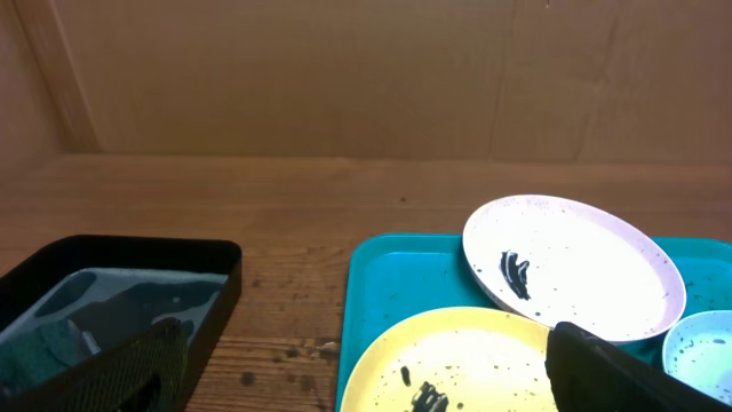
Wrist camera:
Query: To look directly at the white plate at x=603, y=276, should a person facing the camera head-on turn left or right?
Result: left
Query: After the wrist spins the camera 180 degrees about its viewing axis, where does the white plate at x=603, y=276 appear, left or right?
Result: left
